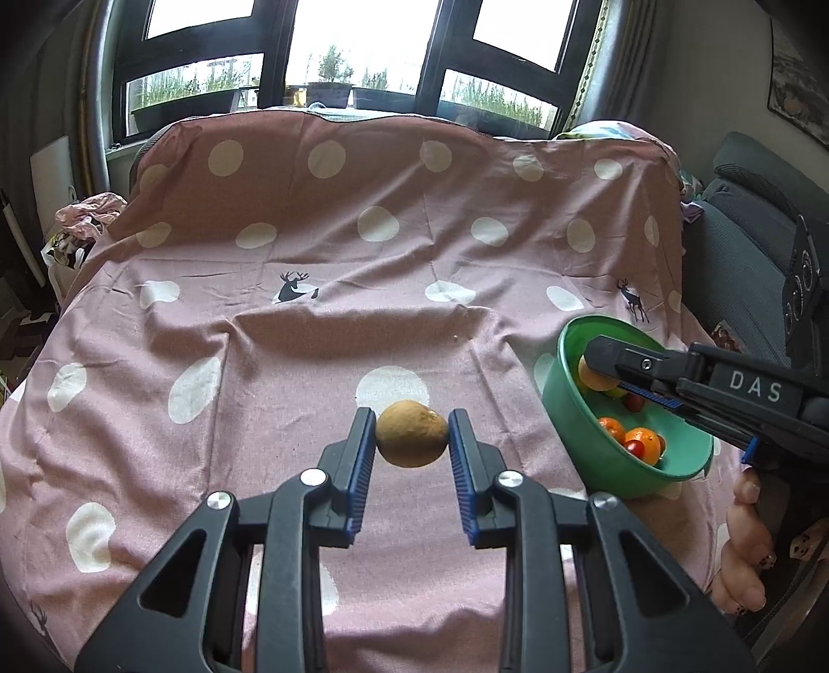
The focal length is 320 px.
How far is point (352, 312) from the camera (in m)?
0.31
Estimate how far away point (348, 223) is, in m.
0.45
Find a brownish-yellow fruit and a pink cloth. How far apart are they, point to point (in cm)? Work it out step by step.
Brownish-yellow fruit: pixel (411, 434), depth ≈ 10.9 cm
Pink cloth: pixel (310, 337), depth ≈ 29.5 cm
Gap across the image ≈ 10.6 cm
Depth gap = 29.5 - 10.9 = 18.6 cm
Distance = √(gap across the image² + depth gap²) = √(10.6² + 18.6²) = 21.4 cm
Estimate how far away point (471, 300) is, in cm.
39.0
